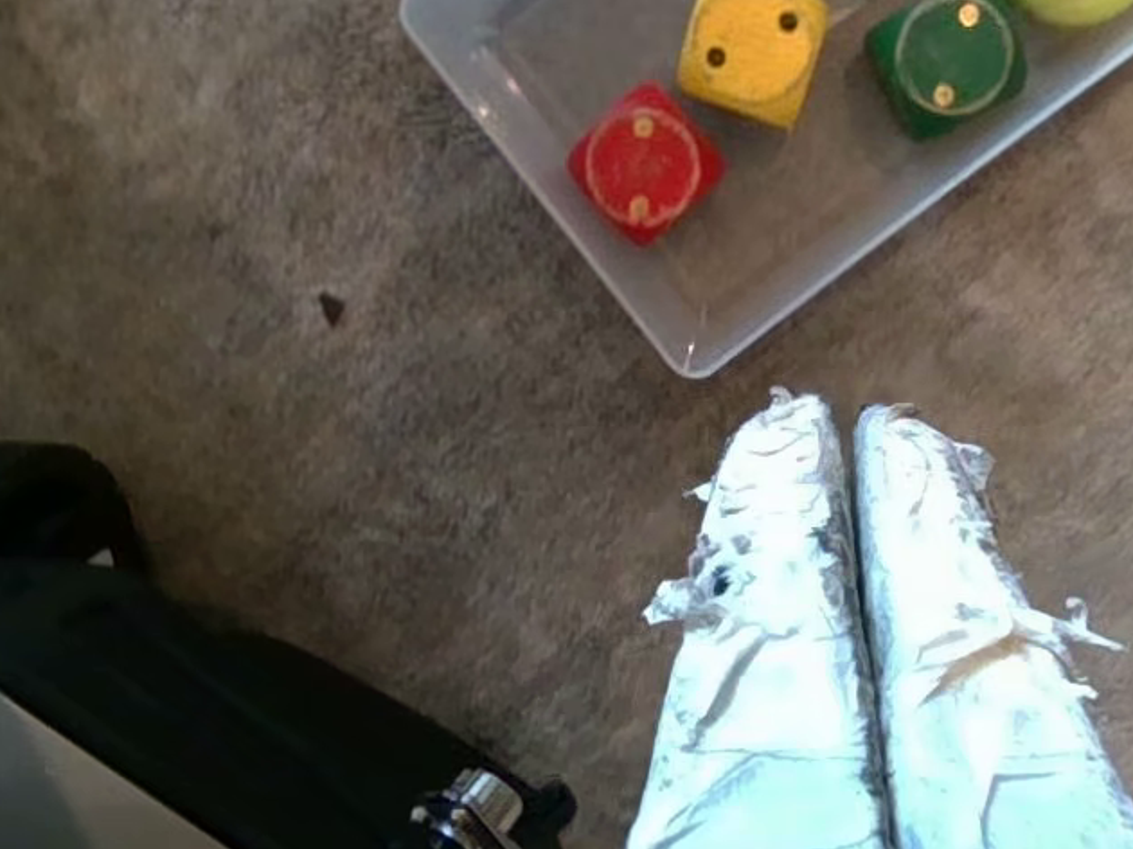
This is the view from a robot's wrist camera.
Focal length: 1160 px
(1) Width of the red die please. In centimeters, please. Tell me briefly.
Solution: A grasp on the red die requires a jaw opening of about 5.1 cm.
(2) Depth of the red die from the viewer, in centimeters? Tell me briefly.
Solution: From the viewpoint of this photo, the red die is 45.7 cm away.
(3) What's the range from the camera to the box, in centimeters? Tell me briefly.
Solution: In this image, the depth of the box is roughly 47.1 cm.
